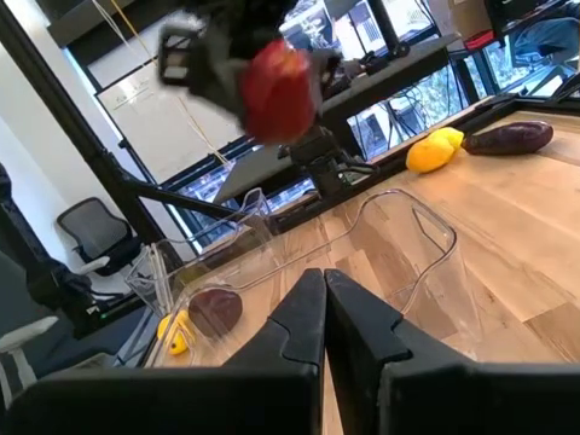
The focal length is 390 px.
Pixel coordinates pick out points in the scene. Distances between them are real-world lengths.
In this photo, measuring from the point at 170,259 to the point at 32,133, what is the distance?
3266 millimetres

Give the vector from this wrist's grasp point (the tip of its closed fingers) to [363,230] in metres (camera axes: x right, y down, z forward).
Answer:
(0.100, 0.000, 0.489)

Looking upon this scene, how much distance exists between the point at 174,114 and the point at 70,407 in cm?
345.6

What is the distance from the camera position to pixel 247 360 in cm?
6.0

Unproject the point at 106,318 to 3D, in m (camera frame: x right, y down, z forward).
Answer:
(-0.398, 0.219, 0.848)

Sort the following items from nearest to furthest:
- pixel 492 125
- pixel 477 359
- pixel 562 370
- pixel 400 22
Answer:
pixel 562 370 < pixel 477 359 < pixel 492 125 < pixel 400 22

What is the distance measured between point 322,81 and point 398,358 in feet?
1.277

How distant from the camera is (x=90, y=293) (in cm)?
85.7

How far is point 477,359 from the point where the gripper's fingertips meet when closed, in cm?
24.3

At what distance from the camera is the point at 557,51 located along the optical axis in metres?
2.558

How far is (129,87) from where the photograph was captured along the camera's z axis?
3.169m

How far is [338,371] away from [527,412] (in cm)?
5.4

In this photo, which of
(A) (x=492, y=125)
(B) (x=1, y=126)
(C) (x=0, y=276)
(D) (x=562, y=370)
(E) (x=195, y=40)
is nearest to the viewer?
(D) (x=562, y=370)

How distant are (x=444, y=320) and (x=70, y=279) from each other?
77.2 centimetres

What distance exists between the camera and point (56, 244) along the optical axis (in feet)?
10.866

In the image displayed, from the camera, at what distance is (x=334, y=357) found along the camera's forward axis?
0.294 ft

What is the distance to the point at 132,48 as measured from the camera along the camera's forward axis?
11.164ft

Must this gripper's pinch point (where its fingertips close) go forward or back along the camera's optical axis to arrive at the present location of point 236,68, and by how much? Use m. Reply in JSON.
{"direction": "forward", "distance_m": 0.234}

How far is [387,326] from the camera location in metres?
0.071

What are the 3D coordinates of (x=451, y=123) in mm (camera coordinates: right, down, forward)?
(326, -189, 791)

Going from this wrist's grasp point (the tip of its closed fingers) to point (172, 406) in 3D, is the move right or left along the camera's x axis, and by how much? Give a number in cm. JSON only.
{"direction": "left", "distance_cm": 2.2}

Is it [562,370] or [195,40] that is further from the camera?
[195,40]

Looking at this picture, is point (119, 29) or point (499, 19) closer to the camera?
point (499, 19)

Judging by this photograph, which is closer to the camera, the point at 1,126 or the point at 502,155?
the point at 502,155

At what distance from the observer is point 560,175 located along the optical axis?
1.490 feet

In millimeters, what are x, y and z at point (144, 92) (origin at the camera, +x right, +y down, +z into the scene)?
(-1183, -1016, 3187)

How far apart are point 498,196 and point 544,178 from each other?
0.054 m
